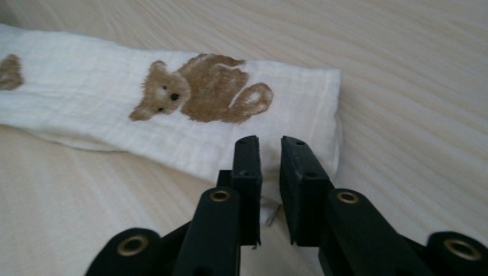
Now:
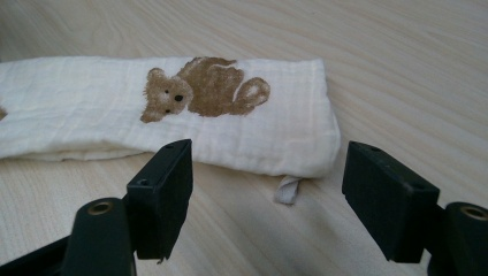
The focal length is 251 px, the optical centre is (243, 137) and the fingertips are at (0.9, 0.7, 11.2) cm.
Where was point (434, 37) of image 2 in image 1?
[459, 27]
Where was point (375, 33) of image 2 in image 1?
[391, 25]
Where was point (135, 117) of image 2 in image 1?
[124, 113]
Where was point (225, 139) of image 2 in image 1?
[208, 148]
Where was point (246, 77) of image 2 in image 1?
[250, 82]
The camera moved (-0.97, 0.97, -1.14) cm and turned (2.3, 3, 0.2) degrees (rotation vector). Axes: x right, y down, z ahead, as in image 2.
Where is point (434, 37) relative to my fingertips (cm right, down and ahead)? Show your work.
Same point in image 1: (459, 27)
Lens distortion: small
Corrected for the turn = (459, 27) rotated by (-2.3, -3, -0.2) degrees = (434, 42)
Shift in y = 42 − 37 = 5 px, too small to triangulate
Estimated depth ≈ 18.5 cm
Right of the camera ≈ 14.2 cm
Down from the camera ≈ -7.5 cm
Offset = (right, down, depth) − fingertips = (14.2, -7.5, 18.5) − (0.9, 0.7, 11.2) = (13.3, -8.2, 7.3) cm
Between the fingers? no
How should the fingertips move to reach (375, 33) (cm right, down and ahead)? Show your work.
Same point in image 1: (391, 25)
Lens distortion: small
Corrected for the turn = (391, 25) rotated by (-2.3, -3, -0.2) degrees = (371, 39)
Shift in y = 39 − 33 = 6 px, too small to triangulate
Estimated depth ≈ 19.1 cm
Right of the camera ≈ 10.2 cm
Down from the camera ≈ -8.0 cm
Offset = (right, down, depth) − fingertips = (10.2, -8.0, 19.1) − (0.9, 0.7, 11.2) = (9.3, -8.7, 7.9) cm
Between the fingers? no
